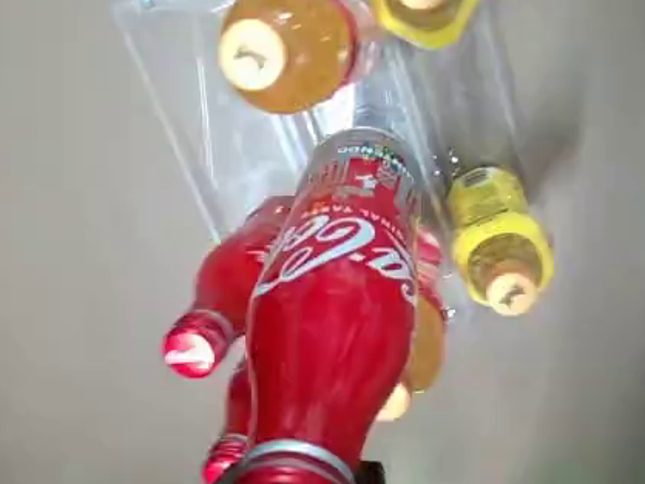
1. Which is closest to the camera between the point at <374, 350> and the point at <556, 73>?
The point at <374, 350>.
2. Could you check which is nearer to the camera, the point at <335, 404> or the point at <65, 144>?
The point at <335, 404>.
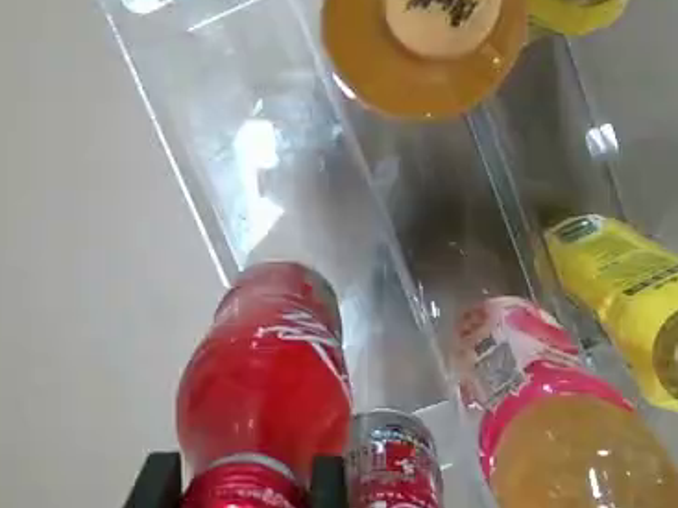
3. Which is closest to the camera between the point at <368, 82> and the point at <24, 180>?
The point at <368, 82>.
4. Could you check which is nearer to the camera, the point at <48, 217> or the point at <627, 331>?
The point at <627, 331>.
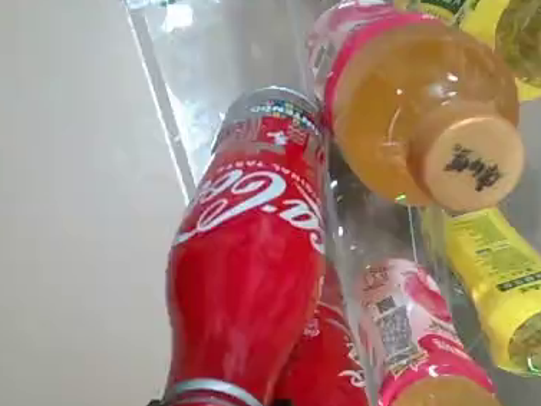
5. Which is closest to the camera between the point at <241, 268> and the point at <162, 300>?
The point at <241, 268>.
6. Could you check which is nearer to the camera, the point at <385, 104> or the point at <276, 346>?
The point at <276, 346>.
